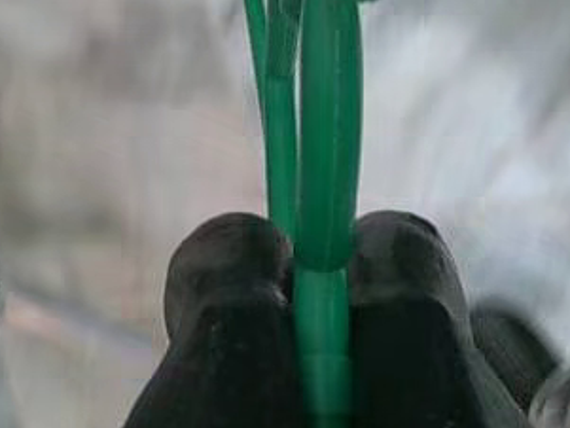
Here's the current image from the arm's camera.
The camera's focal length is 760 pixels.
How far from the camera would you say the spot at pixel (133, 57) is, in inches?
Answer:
27.3
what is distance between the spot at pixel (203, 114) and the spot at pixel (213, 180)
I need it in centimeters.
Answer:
6.1
